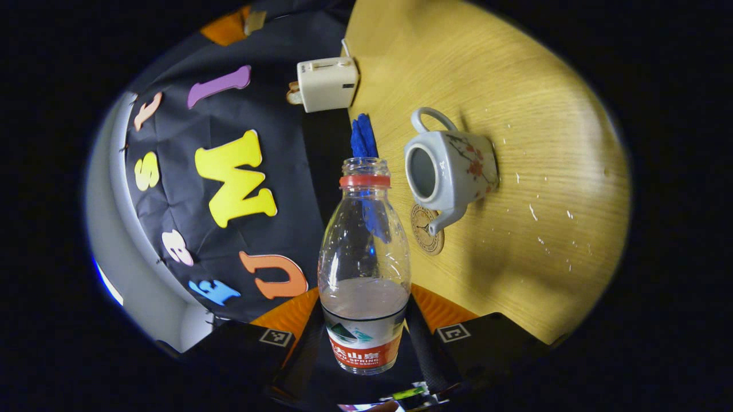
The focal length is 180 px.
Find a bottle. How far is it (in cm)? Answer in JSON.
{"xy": [365, 249], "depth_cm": 9.2}
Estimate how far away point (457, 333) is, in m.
0.057
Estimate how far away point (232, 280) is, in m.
0.634
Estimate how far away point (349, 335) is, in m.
0.087
